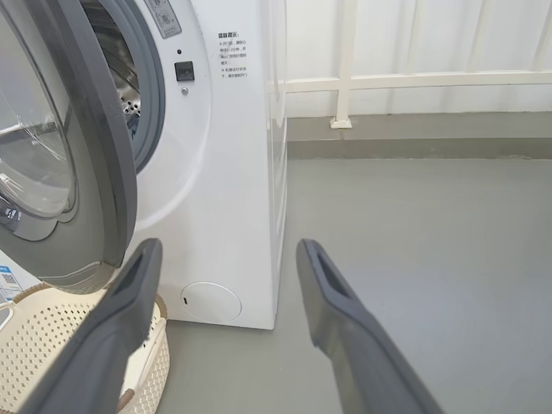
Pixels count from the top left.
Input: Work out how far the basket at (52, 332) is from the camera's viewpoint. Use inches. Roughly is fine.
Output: 21 in
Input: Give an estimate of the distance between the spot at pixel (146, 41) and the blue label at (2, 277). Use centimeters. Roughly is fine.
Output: 55 cm
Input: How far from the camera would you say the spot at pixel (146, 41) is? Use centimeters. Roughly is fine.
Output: 35 cm
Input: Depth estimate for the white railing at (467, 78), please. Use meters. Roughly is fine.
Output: 1.09 m
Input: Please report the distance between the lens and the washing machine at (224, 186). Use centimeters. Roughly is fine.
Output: 43 cm
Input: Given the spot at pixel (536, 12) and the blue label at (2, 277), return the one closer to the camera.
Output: The blue label at (2, 277)
